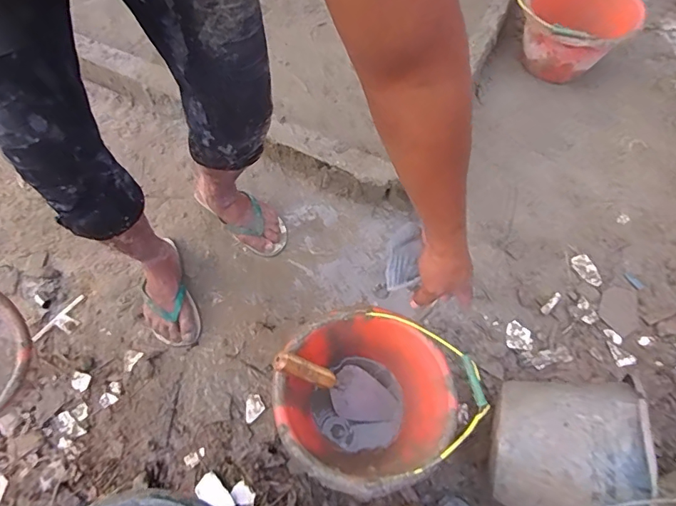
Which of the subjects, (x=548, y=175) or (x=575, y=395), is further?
(x=548, y=175)

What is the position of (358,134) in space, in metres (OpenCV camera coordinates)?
(0.054, -0.329, 1.243)

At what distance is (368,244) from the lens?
3.498ft

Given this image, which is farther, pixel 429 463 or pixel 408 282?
pixel 429 463

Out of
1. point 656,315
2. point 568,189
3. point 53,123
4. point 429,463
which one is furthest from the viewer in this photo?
point 568,189

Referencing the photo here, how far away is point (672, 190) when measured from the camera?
1.19 m

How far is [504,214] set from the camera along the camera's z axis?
1.14 meters

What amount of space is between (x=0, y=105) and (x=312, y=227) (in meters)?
0.68

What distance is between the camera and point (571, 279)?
3.507 ft

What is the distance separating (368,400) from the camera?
88.5cm

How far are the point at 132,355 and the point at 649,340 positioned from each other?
1096mm

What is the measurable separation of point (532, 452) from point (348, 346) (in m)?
0.36

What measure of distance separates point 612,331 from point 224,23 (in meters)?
0.97

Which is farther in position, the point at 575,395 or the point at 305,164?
the point at 305,164

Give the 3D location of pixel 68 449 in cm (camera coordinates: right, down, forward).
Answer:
(-51.5, 37.3, 86.6)

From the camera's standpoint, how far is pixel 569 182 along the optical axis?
1193mm

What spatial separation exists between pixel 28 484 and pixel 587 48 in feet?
5.02

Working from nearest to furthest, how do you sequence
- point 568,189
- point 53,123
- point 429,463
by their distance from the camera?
point 53,123 → point 429,463 → point 568,189

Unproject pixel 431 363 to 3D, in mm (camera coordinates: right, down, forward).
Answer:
(155, 183, 790)

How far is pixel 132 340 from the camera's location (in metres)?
0.98

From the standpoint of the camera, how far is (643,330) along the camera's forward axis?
1.03 meters

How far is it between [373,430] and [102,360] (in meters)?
0.58

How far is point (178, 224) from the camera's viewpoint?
1.09m
